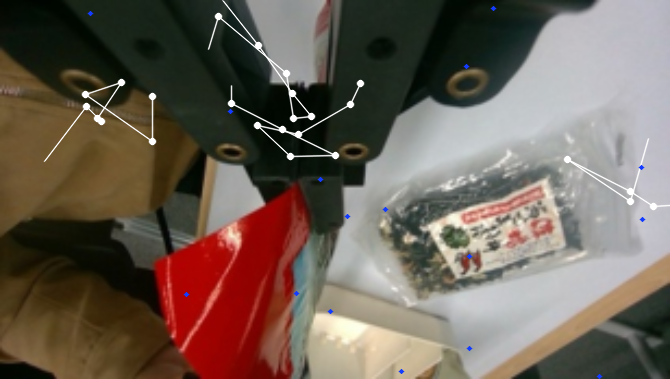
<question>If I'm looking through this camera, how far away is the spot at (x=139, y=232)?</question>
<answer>Its depth is about 1520 millimetres.</answer>
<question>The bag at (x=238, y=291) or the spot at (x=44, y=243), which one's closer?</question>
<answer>That's the bag at (x=238, y=291).</answer>
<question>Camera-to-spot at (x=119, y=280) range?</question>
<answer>Close to 465 millimetres.</answer>
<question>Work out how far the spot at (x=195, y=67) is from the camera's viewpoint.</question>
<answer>55 millimetres, roughly.</answer>
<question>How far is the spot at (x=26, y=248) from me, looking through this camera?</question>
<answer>About 417 millimetres.</answer>
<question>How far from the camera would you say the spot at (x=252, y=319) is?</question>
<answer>The camera is 87 millimetres from the spot at (x=252, y=319).</answer>
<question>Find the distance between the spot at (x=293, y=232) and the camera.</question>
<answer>Roughly 97 millimetres.</answer>
